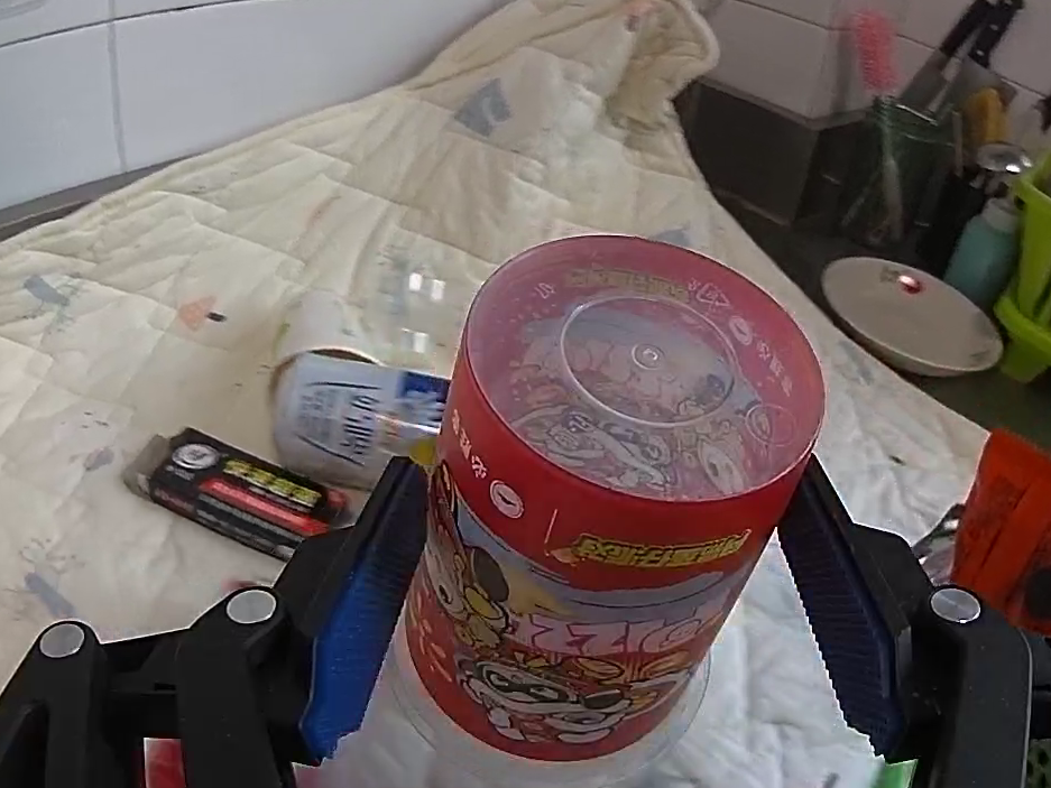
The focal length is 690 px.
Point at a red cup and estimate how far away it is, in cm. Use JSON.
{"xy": [632, 419], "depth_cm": 9.5}
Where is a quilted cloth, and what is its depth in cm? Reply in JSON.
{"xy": [46, 395], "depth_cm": 33.6}
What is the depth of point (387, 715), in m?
0.250
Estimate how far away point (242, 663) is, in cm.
6.4
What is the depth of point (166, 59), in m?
0.375
